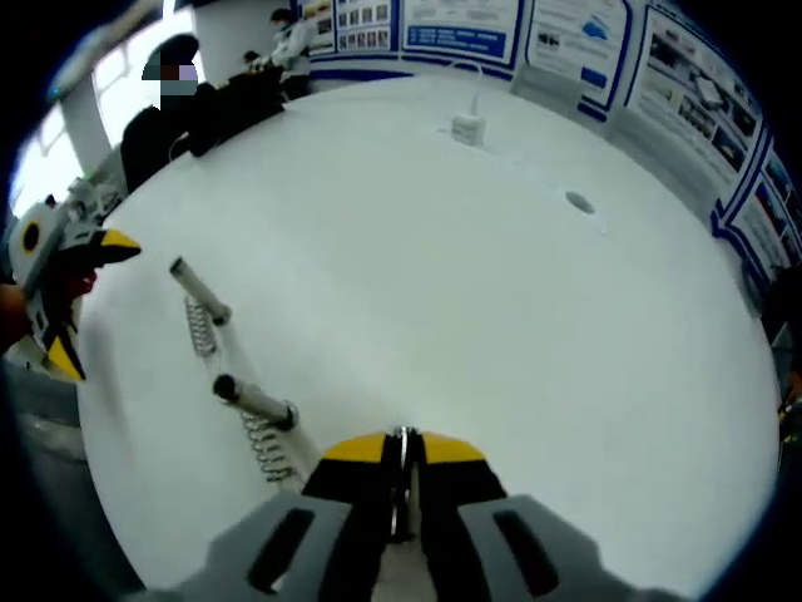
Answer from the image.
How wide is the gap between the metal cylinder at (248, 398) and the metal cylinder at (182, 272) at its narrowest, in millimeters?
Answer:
75
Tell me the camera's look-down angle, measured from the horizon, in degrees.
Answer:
57
